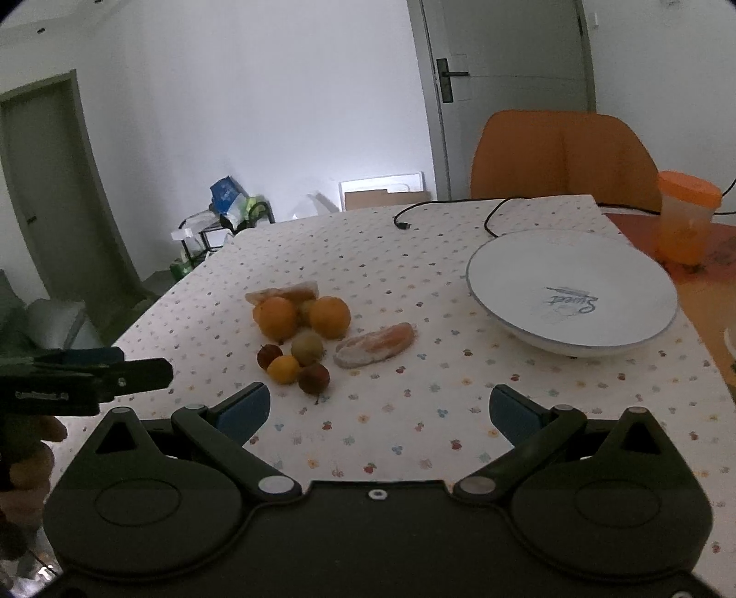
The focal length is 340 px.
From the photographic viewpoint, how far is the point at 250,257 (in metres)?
0.53

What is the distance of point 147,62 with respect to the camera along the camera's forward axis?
4.831ft

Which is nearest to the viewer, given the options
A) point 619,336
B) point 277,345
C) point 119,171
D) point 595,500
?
point 595,500

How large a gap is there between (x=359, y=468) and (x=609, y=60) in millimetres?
1722

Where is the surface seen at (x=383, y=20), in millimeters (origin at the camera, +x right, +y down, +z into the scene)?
(23, -1400, 1257)

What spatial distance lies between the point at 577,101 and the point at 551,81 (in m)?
0.16

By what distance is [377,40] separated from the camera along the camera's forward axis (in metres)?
1.33

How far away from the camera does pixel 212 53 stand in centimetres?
144.2

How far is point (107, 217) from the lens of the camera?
78.12 inches

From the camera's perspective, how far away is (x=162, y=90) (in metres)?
1.59

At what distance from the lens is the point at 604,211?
47.7cm

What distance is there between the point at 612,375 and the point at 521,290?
127 millimetres

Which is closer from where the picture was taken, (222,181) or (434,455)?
(434,455)

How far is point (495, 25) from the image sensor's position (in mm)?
1154

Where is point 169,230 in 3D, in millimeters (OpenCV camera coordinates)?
(-1580, -560, 2202)

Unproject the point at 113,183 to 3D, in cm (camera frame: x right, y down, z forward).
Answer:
(-214.4, -98.5, 203.5)

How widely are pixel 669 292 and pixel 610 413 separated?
134 millimetres

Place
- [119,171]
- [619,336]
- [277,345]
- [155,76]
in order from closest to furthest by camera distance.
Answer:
1. [619,336]
2. [277,345]
3. [155,76]
4. [119,171]

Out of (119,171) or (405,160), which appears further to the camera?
(119,171)

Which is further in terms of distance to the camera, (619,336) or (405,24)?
(405,24)

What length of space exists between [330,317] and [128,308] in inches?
105.10

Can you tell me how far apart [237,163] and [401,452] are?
208.2 cm

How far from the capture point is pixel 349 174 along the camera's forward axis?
1769mm
